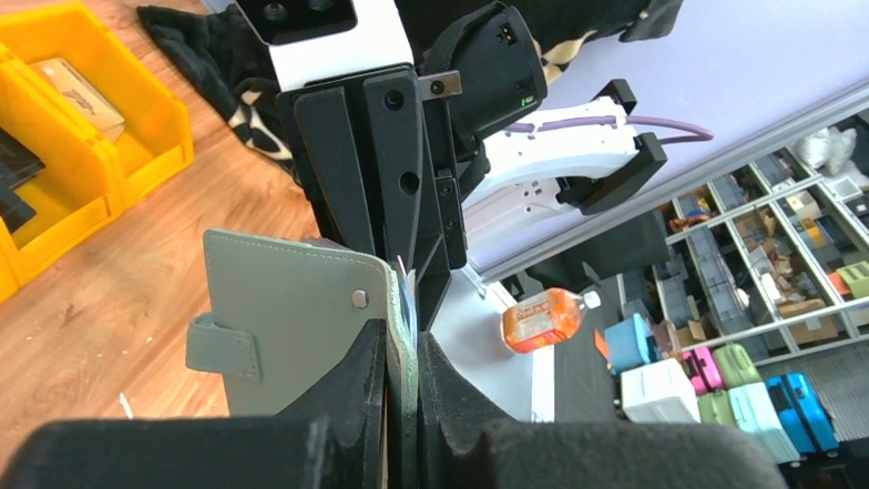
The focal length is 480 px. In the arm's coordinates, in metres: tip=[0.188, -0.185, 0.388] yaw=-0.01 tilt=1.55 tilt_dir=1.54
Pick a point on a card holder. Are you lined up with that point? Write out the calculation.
Card holder: pixel (285, 312)
Spot straight below the gripper: (269, 399)
Error right in the picture ~ -0.016 m, after correcting for the viewing angle (in raw pixels, the point is right of the landing spot)
Error up in the picture ~ 0.022 m
Picture right, in the arm's axes = (cos(yaw), sin(yaw)) = (cos(-0.01), sin(-0.01)) = (1.000, -0.010)
Picture up, in the arm's axes = (-sin(yaw), cos(yaw)) = (0.010, 1.000)
Move = error right * picture right + error up * picture up = -0.016 * (1.000, -0.010) + 0.022 * (0.010, 1.000) = (-0.016, 0.022) m
Goal = tip + move = (0.188, -0.185) + (-0.016, 0.022) = (0.172, -0.163) m
Length of the move = sqrt((-0.016)**2 + 0.022**2) = 0.027 m
Lined up (within 0.02 m)? 0.027 >= 0.02, so no
